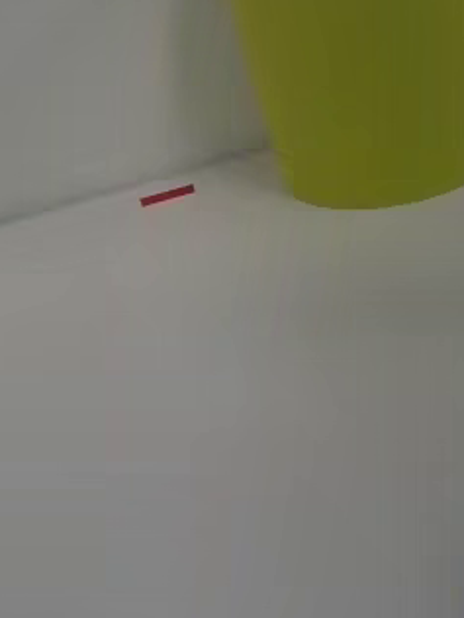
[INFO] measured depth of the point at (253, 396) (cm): 38.5
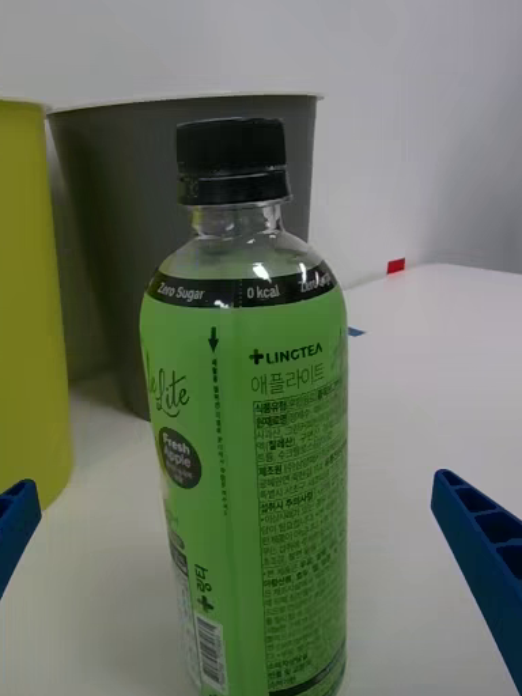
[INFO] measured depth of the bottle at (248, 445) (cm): 14.5
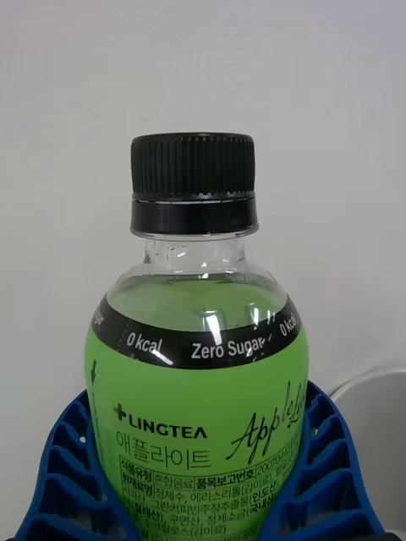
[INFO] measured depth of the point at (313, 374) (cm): 29.7
